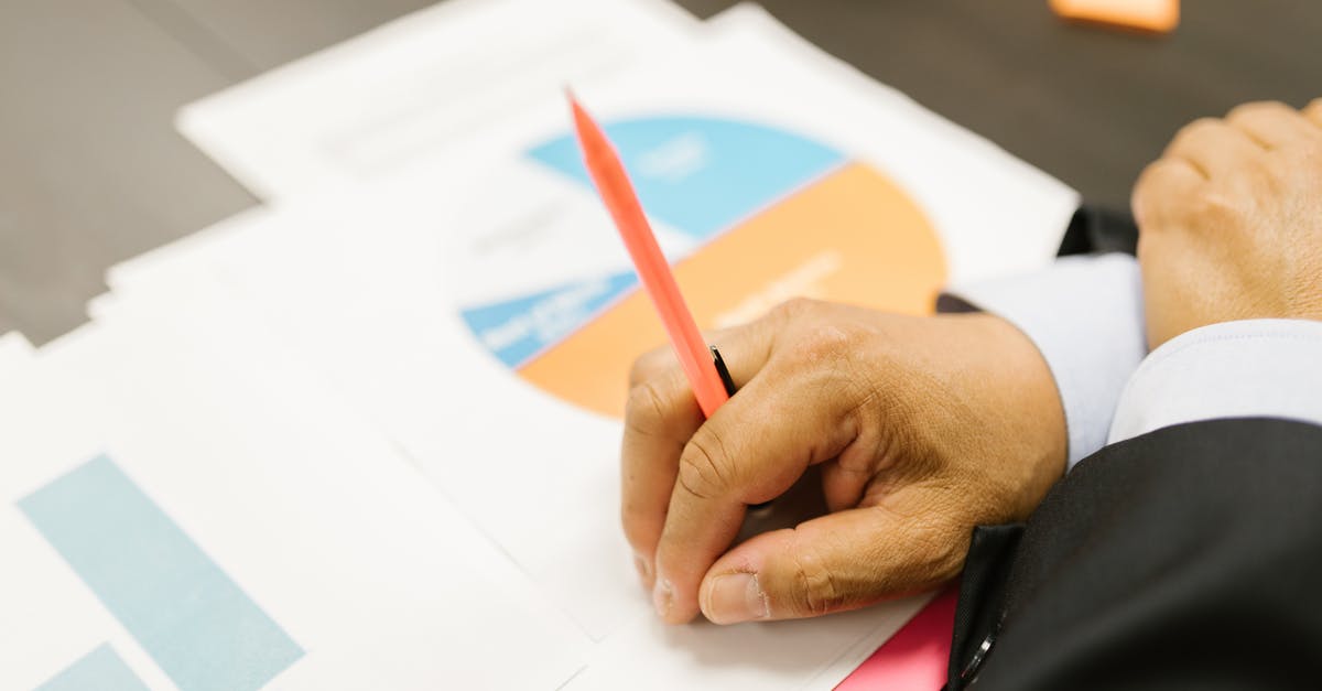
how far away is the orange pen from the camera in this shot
36.6 cm.
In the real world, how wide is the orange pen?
0.7 cm.
